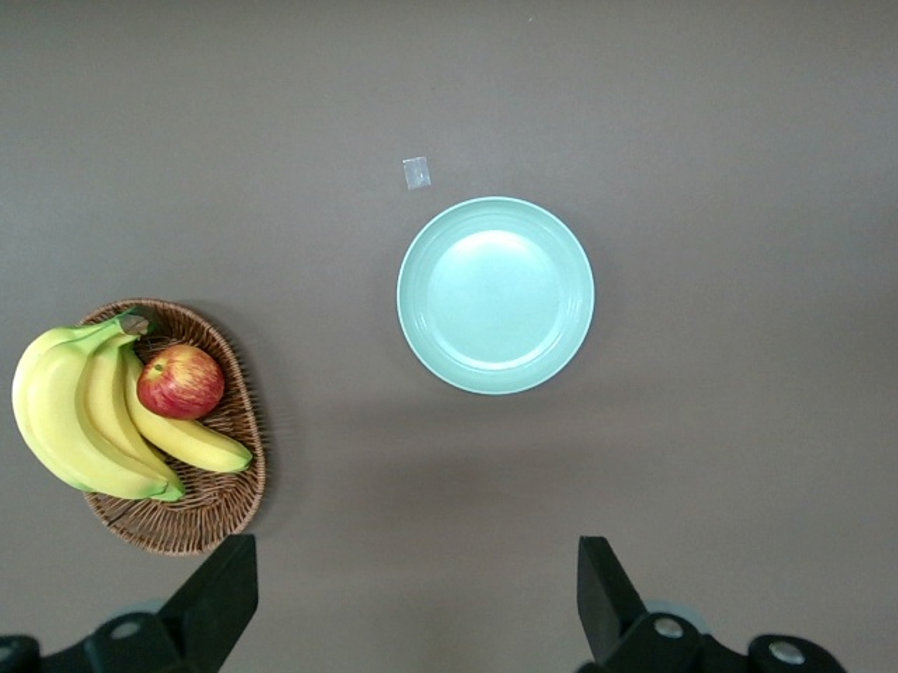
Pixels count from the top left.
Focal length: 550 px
Question: Measure the gap from the fingertips to the pale mint-green plate at (497, 290). (in cm)
Answer: About 41.8 centimetres.

Question: Should the jaws be shifted right to match up with the red-yellow apple at (183, 382)?
Answer: No.

Question: how far ahead along the gripper direction is the red-yellow apple at (183, 382)
(in cm)
Answer: About 36.5 centimetres.

